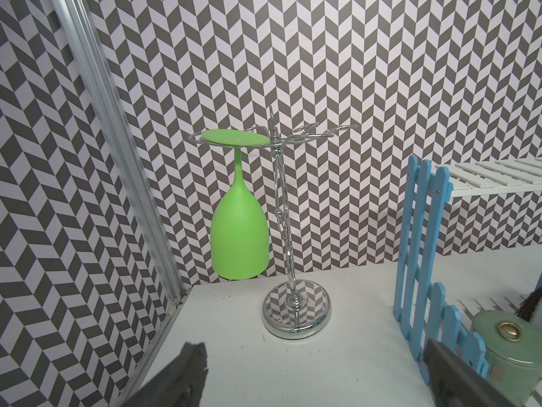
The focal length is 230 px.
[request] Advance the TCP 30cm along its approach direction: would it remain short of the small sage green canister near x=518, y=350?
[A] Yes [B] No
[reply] B
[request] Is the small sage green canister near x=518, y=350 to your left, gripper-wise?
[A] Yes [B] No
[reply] B
